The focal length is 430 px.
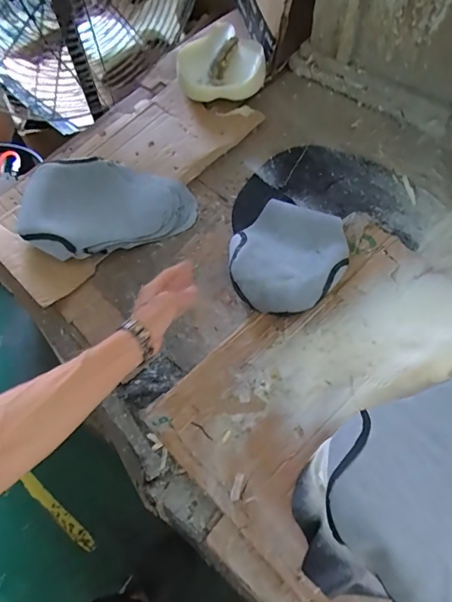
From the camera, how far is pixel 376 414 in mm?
521

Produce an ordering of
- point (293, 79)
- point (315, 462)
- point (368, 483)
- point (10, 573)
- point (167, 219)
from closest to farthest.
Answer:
point (368, 483) → point (315, 462) → point (167, 219) → point (293, 79) → point (10, 573)

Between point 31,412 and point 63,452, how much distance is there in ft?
3.616

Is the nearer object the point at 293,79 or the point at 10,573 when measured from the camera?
the point at 293,79

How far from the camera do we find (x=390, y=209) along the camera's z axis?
843 mm

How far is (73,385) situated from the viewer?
0.464m

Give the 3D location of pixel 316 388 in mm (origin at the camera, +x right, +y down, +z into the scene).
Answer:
(143, 138, 681)

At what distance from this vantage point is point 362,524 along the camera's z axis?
44.3cm

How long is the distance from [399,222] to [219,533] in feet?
2.081

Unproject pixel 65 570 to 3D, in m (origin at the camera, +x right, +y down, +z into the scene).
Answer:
(-0.491, 0.826, 1.311)

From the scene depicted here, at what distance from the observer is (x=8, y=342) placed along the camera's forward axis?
1.652 meters

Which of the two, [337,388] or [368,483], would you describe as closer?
[368,483]

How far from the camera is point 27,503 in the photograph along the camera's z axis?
1351 mm

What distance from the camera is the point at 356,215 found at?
83.1cm

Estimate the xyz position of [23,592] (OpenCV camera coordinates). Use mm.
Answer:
(-601, 868, 1277)

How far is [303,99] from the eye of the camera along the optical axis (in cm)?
99.5

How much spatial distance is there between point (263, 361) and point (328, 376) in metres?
0.106

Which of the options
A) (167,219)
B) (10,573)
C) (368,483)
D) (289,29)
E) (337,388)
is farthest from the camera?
(10,573)

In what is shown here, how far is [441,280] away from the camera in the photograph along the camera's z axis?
758mm

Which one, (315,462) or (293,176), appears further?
(293,176)

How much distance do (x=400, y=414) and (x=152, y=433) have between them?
0.382m

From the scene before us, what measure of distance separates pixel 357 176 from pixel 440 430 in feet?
1.817

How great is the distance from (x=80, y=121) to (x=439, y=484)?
1.227 m
